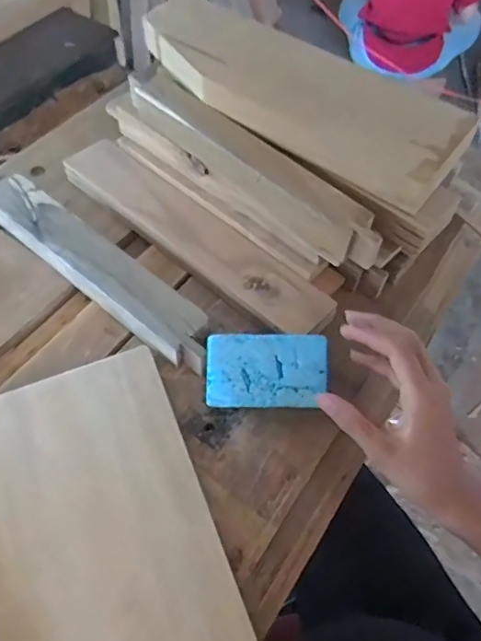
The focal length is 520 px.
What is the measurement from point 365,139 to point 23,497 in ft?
1.326

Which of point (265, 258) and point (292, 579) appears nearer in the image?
point (292, 579)

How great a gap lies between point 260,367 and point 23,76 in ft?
2.308

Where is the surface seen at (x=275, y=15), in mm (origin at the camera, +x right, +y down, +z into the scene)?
(167, -1453, 2458)

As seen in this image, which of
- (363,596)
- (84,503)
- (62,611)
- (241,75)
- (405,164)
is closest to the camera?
(62,611)

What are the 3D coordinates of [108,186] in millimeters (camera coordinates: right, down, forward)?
(-141, -143, 555)

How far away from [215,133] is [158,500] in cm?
33.1

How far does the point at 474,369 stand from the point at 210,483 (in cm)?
130.5

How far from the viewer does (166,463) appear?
40.8cm

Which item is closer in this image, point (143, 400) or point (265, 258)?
point (143, 400)

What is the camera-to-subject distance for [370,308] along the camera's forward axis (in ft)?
1.717

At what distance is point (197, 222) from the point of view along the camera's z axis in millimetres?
530

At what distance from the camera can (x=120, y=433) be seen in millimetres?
422

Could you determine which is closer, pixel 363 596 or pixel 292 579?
pixel 292 579

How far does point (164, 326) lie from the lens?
45.4cm

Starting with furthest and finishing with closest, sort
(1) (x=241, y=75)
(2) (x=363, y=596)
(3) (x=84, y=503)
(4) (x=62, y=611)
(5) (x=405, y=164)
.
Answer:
(2) (x=363, y=596) > (1) (x=241, y=75) > (5) (x=405, y=164) > (3) (x=84, y=503) > (4) (x=62, y=611)

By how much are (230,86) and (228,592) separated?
0.432 meters

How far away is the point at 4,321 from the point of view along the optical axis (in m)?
0.493

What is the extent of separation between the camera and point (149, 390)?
1.457 ft

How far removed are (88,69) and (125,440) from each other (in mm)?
719

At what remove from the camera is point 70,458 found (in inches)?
15.97

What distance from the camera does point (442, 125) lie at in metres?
0.449

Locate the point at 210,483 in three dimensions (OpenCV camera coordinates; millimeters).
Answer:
(-24, 130, 415)
